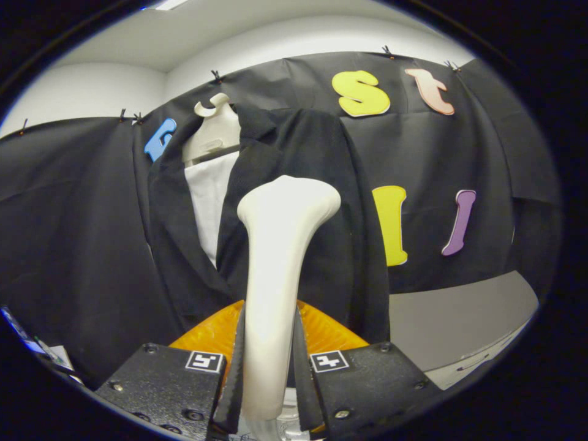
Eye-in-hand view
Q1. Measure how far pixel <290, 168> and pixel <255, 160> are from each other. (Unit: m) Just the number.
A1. 0.049

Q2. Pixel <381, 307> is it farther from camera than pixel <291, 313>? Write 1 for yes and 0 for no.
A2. 1

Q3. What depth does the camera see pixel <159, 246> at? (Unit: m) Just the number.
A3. 0.302

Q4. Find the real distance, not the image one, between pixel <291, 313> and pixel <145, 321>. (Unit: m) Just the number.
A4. 1.055

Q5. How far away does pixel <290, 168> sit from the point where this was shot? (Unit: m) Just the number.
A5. 0.256

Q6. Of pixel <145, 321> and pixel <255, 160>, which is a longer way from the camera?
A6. pixel <145, 321>

